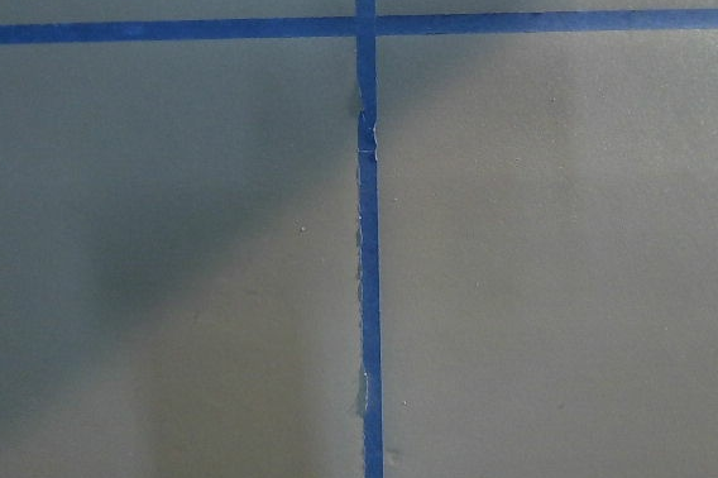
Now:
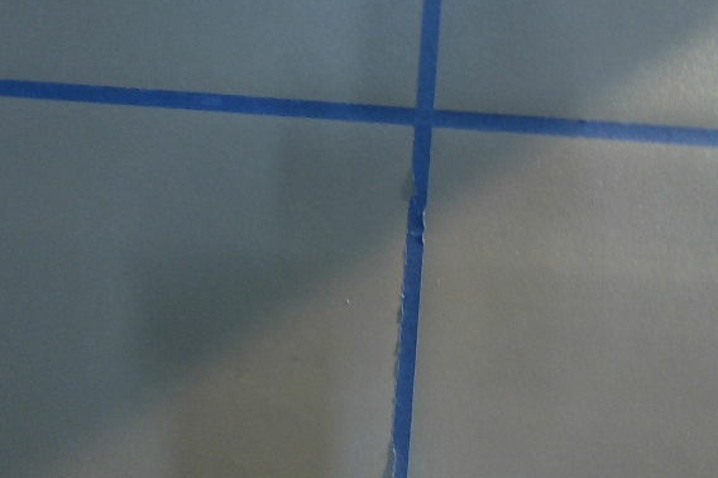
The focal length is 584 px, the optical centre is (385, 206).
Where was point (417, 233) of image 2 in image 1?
[369, 150]
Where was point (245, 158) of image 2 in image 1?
[179, 88]
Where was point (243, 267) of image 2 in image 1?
[190, 204]
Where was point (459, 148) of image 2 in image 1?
[406, 55]
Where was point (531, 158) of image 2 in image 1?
[484, 59]
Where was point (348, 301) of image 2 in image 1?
[304, 229]
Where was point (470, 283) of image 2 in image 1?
[430, 198]
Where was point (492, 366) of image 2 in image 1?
[460, 281]
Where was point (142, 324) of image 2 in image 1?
[91, 273]
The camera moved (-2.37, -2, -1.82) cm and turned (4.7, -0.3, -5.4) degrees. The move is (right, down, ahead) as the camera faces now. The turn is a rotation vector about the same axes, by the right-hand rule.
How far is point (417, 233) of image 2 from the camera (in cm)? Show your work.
Match in image 1: (369, 150)
Lens distortion: small
With the camera's turn undone = (369, 150) rotated by (-4.7, 0.3, 5.4) degrees = (375, 197)
Disparity in x = 375 − 417 = -42 px
Pixels from centre = 375 − 385 = -10 px
Depth = (focal length × move right − pixels from centre × move ahead) / disparity = (584 × (-2.37) − (-10) × (-1.82)) / (-42) = (-1384.08 − 18.2) / (-42) = -1402.28 / (-42) = 33.4 cm
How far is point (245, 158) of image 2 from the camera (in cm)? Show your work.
Match in image 1: (179, 88)
Lens distortion: small
With the camera's turn undone = (179, 88) rotated by (-4.7, 0.3, 5.4) degrees = (195, 119)
Disparity in x = 195 − 245 = -50 px
Pixels from centre = 195 − 385 = -190 px
Depth = (focal length × move right − pixels from centre × move ahead) / disparity = (584 × (-2.37) − (-190) × (-1.82)) / (-50) = (-1384.08 − 345.8) / (-50) = -1729.88 / (-50) = 34.6 cm
